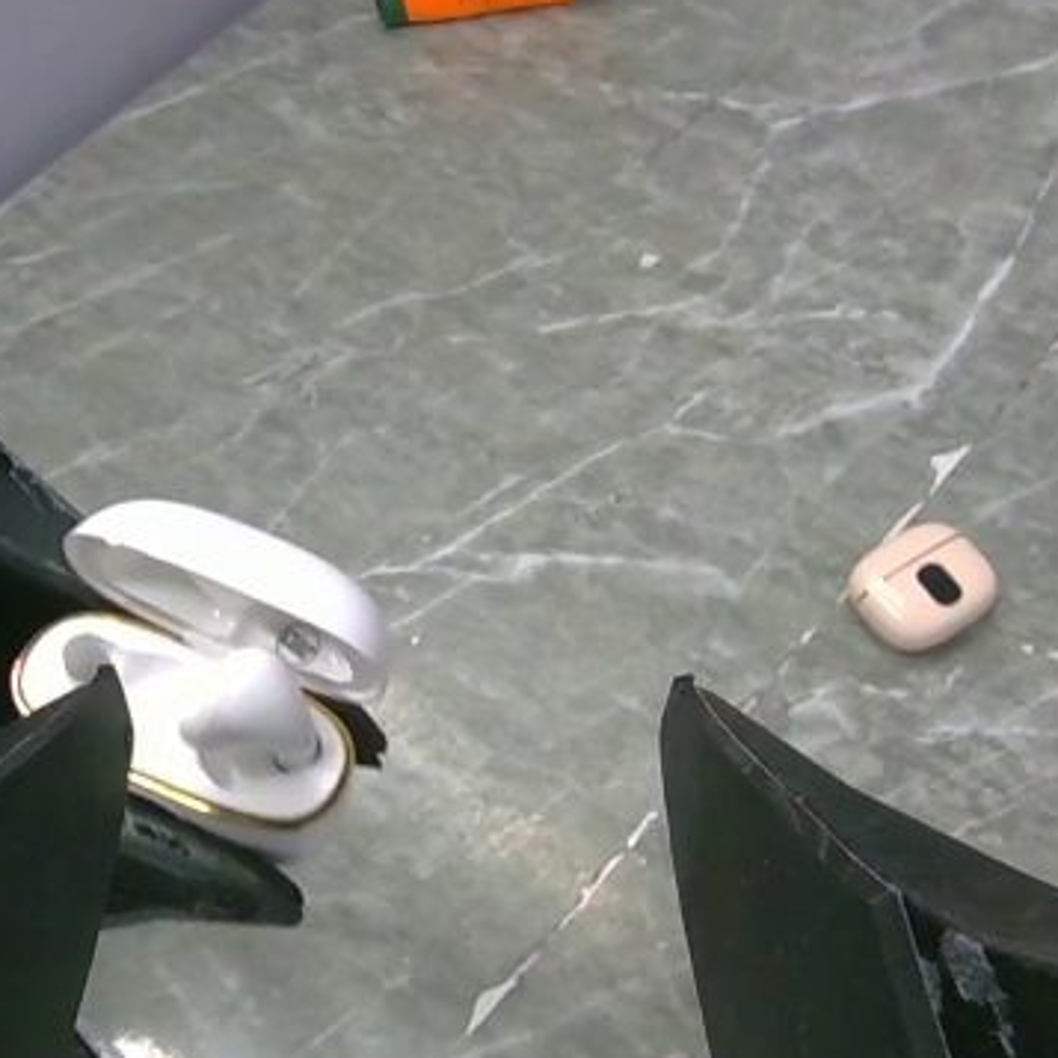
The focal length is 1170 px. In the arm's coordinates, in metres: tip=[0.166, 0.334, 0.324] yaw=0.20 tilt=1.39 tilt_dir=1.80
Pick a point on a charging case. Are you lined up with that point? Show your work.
Charging case: at (208, 588)
Spot straight below the gripper: (568, 1045)
Offset right in the picture ≈ -0.029 m
Offset up in the picture ≈ 0.024 m
Picture right, in the arm's axes = (cos(yaw), sin(yaw)) = (cos(0.20), sin(0.20)) = (0.980, 0.199)
Picture up, in the arm's axes = (-sin(yaw), cos(yaw)) = (-0.199, 0.980)
Move = offset right · picture right + offset up · picture up = -0.029 · (0.980, 0.199) + 0.024 · (-0.199, 0.980) = (-0.033, 0.018) m
Goal = tip + move = (0.166, 0.334) + (-0.033, 0.018) = (0.133, 0.352) m
Distance to move = √((-0.033)² + 0.018²) = 0.038 m
Lined up (within 0.02 m)? 0.038 ≥ 0.02, so no
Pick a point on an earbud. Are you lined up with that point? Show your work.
Earbud: at (253, 730)
Spot straight below the gripper: (568, 1045)
Offset right in the picture ≈ -0.022 m
Offset up in the picture ≈ 0.003 m
Picture right, in the arm's axes = (cos(yaw), sin(yaw)) = (cos(0.20), sin(0.20)) = (0.980, 0.199)
Picture up, in the arm's axes = (-sin(yaw), cos(yaw)) = (-0.199, 0.980)
Move = offset right · picture right + offset up · picture up = -0.022 · (0.980, 0.199) + 0.003 · (-0.199, 0.980) = (-0.022, -0.001) m
Goal = tip + move = (0.166, 0.334) + (-0.022, -0.001) = (0.144, 0.333) m
Distance to move = √((-0.022)² + (-0.001)²) = 0.022 m
Lined up (within 0.02 m)? 0.022 ≥ 0.02, so no
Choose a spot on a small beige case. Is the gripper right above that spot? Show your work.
Small beige case: at (926, 582)
Spot straight below the gripper: (568, 1045)
Offset right in the picture ≈ 0.152 m
Offset up in the picture ≈ 0.164 m
Picture right, in the arm's axes = (cos(yaw), sin(yaw)) = (cos(0.20), sin(0.20)) = (0.980, 0.199)
Picture up, in the arm's axes = (-sin(yaw), cos(yaw)) = (-0.199, 0.980)
Move = offset right · picture right + offset up · picture up = 0.152 · (0.980, 0.199) + 0.164 · (-0.199, 0.980) = (0.116, 0.191) m
Goal = tip + move = (0.166, 0.334) + (0.116, 0.191) = (0.282, 0.525) m
Distance to move = √(0.116² + 0.191²) = 0.223 m
Lined up (within 0.02 m)? 0.223 ≥ 0.02, so no
